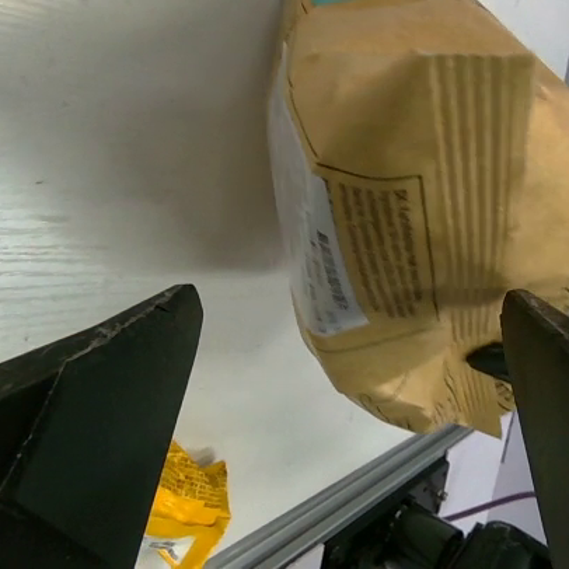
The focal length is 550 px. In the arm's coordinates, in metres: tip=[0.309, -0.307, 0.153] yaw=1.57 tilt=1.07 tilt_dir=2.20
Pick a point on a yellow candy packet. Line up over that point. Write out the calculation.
Yellow candy packet: at (189, 516)
Going straight down, the gripper lands at: (338, 296)
Error right in the image ~ 0.010 m (as if seen from straight overhead; perspective puts the point's pixel left of the landing spot)
Error up in the image ~ -0.148 m
Image right, in the arm's axes = (cos(yaw), sin(yaw)) = (cos(1.57), sin(1.57)) = (0.001, 1.000)
Image up, in the arm's axes = (-sin(yaw), cos(yaw)) = (-1.000, 0.001)
Move = error right * image right + error up * image up = 0.010 * (0.001, 1.000) + (-0.148) * (-1.000, 0.001) = (0.148, 0.010) m
Target = tip + move = (0.309, -0.307) + (0.148, 0.010) = (0.457, -0.297) m
Distance to move = sqrt(0.148**2 + 0.010**2) = 0.148 m
Lined up already (within 0.02 m)? 0.148 >= 0.02, so no
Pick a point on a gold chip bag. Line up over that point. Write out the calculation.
Gold chip bag: at (432, 154)
Going straight down, the gripper lands at: (338, 296)
Error right in the image ~ 0.006 m
Error up in the image ~ 0.041 m
Image right, in the arm's axes = (cos(yaw), sin(yaw)) = (cos(1.57), sin(1.57)) = (0.001, 1.000)
Image up, in the arm's axes = (-sin(yaw), cos(yaw)) = (-1.000, 0.001)
Move = error right * image right + error up * image up = 0.006 * (0.001, 1.000) + 0.041 * (-1.000, 0.001) = (-0.041, 0.006) m
Target = tip + move = (0.309, -0.307) + (-0.041, 0.006) = (0.268, -0.301) m
Distance to move = sqrt((-0.041)**2 + 0.006**2) = 0.041 m
Lined up already (within 0.02 m)? 0.041 >= 0.02, so no
